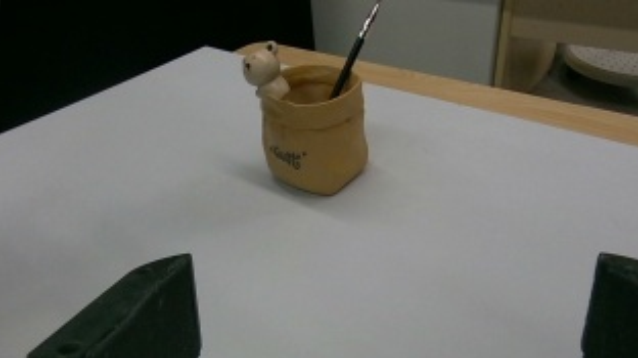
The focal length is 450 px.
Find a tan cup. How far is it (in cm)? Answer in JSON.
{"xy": [313, 140], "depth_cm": 31.5}
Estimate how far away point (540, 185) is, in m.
0.34
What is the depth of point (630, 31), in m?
1.20
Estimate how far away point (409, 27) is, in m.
1.50
